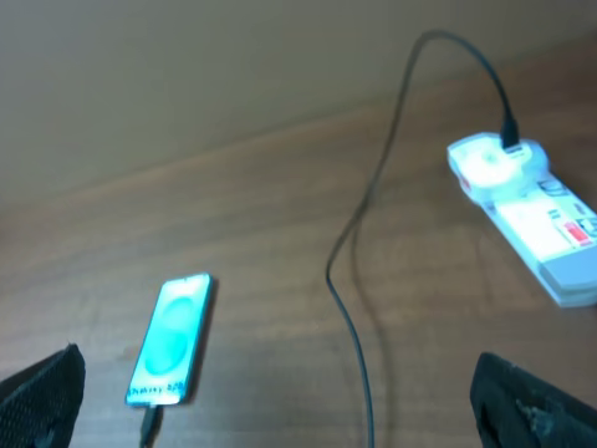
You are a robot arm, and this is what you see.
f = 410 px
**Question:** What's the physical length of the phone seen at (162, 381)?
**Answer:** around 14.8 cm

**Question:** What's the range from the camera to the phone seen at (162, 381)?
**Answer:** around 38.2 cm

